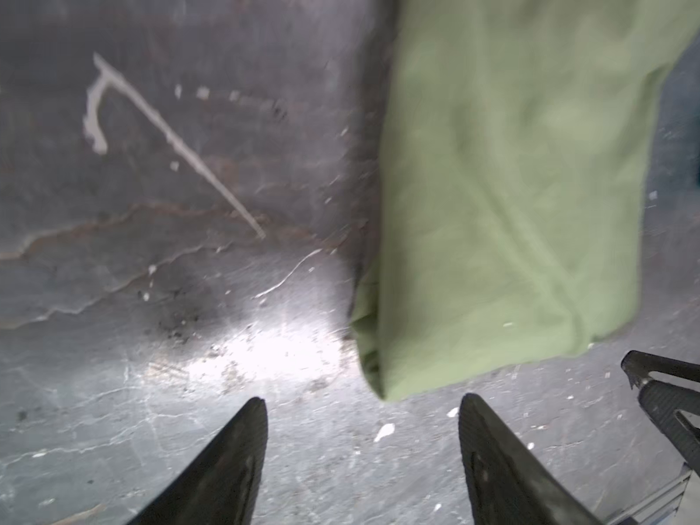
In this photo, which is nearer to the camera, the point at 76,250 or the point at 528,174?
the point at 76,250

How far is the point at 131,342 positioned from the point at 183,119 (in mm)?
76

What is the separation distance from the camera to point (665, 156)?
0.230 meters

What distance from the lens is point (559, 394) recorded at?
0.245 metres

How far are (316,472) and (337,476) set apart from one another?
0.047 ft

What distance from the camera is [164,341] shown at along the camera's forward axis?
11.4 centimetres

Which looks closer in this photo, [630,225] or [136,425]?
[136,425]

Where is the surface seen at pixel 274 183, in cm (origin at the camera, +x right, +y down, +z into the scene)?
(-2.9, -2.9, 11.6)

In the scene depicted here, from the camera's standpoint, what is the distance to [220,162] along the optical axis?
0.107m

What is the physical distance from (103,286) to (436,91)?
0.133 m

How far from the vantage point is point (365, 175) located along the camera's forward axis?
129mm

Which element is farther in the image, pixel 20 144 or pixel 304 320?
pixel 304 320

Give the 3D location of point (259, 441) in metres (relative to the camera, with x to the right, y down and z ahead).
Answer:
(-0.027, 0.050, 0.092)

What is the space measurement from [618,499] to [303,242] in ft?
1.717

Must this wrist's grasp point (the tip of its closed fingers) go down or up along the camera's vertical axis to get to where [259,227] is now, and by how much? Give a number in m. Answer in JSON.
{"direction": "up", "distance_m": 0.061}

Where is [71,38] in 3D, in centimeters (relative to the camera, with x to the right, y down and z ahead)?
(-7.9, -5.9, 8.5)

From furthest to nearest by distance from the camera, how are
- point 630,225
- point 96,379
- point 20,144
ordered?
point 630,225, point 96,379, point 20,144

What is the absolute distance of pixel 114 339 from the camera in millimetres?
108

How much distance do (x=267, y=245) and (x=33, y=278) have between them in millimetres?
69

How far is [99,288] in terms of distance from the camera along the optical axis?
0.103 metres

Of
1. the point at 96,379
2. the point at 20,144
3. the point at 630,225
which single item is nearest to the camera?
the point at 20,144

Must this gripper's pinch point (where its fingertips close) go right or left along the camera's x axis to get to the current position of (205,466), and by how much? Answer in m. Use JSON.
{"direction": "left", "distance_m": 0.036}

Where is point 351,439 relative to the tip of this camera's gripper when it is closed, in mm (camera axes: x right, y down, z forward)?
(-3, 42, 66)

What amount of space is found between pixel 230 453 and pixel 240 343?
5.6 cm

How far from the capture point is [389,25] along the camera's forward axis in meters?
0.117

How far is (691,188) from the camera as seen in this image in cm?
26.3

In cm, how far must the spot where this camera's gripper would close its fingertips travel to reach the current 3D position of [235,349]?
6.1
